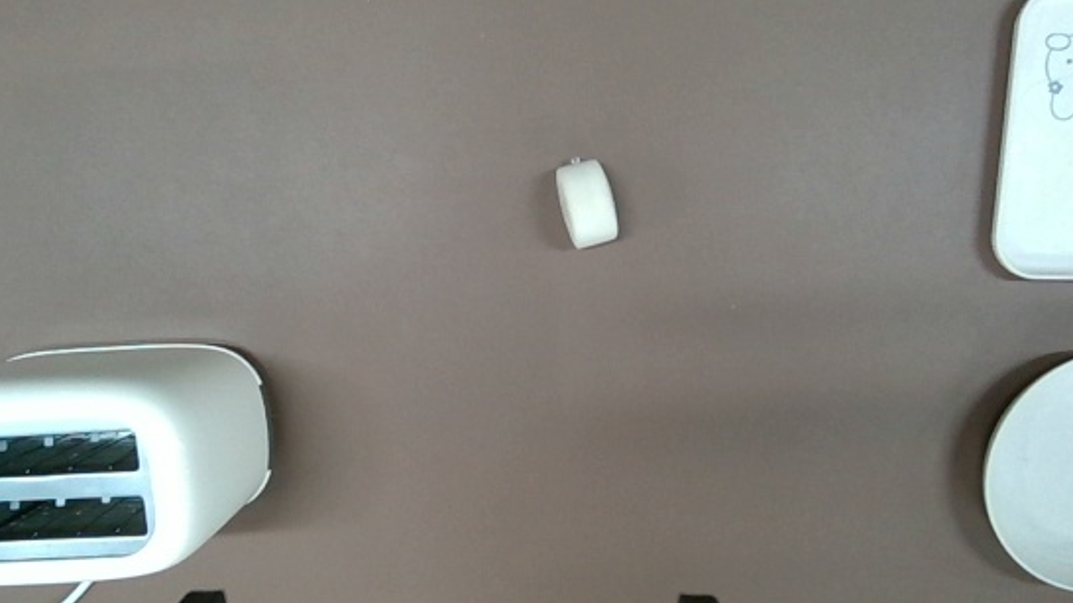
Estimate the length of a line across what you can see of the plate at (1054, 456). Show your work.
Actual size: about 17.4 cm
Edges: (1053, 372), (1053, 584)
Apparent size = 584 - 372 = 212 px
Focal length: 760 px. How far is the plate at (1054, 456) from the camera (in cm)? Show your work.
Depth = focal length * actual size / apparent size = 760 * 17.4 / 212 = 62.4 cm
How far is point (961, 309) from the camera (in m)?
0.602
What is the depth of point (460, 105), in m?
0.584
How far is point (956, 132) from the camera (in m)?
0.584
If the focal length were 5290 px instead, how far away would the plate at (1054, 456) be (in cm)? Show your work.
Depth = focal length * actual size / apparent size = 5290 * 17.4 / 212 = 434.2 cm
